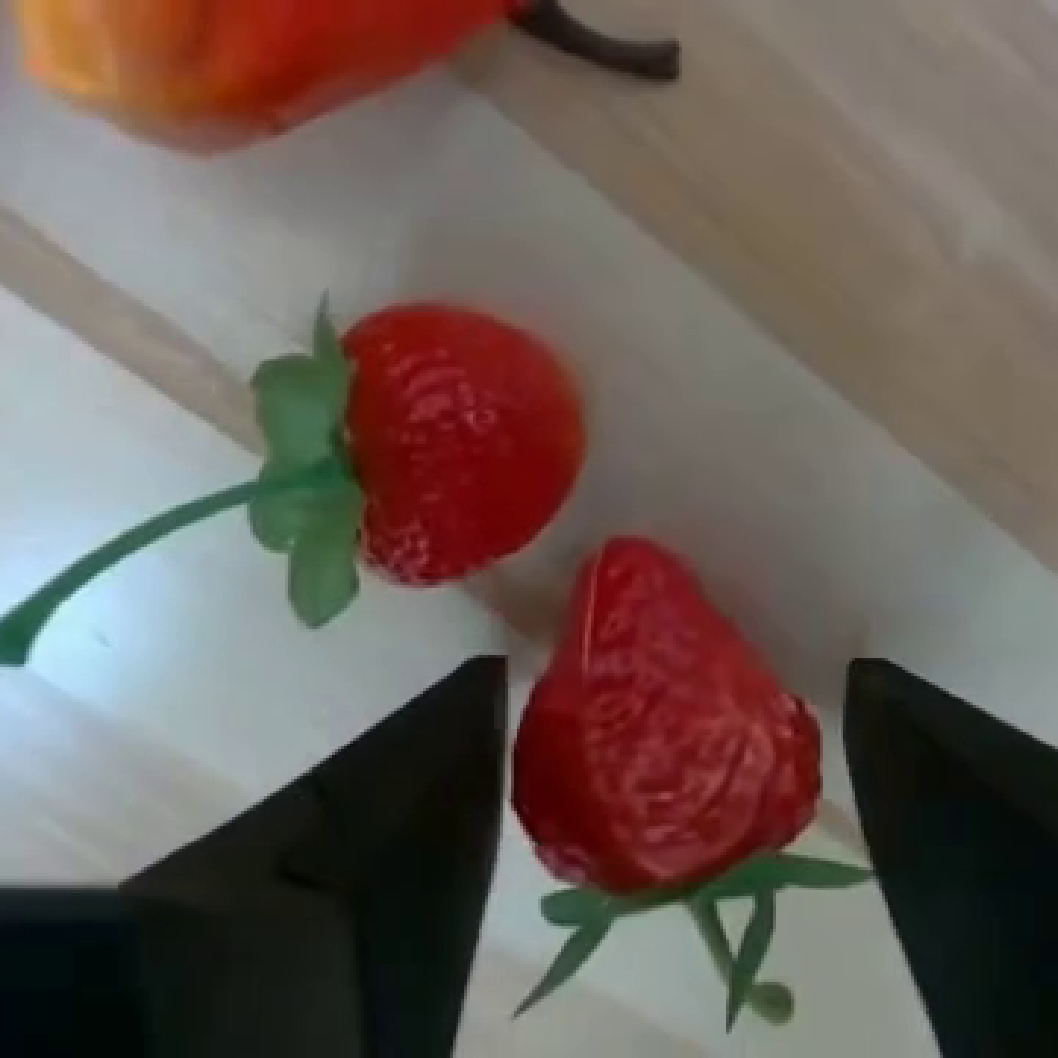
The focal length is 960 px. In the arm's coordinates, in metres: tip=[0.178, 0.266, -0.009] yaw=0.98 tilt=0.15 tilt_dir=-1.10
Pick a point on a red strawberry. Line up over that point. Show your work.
Red strawberry: at (659, 721)
Spot straight below the gripper: (681, 697)
Error right in the picture ≈ -0.004 m
Error up in the picture ≈ 0.011 m, ignoring height (the point only appears below the landing spot because of the viewpoint)
Picture right, in the arm's axes = (cos(yaw), sin(yaw)) = (cos(0.98), sin(0.98)) = (0.557, 0.830)
Picture up, in the arm's axes = (-sin(yaw), cos(yaw)) = (-0.830, 0.557)
Move = error right * picture right + error up * picture up = -0.004 * (0.557, 0.830) + 0.011 * (-0.830, 0.557) = (-0.011, 0.003) m
New position = tip + move = (0.178, 0.266) + (-0.011, 0.003) = (0.167, 0.269) m
Distance to move = sqrt((-0.011)^2 + 0.003^2) = 0.011 m
Lined up before the move (within 0.02 m)? 0.011 < 0.02, so yes
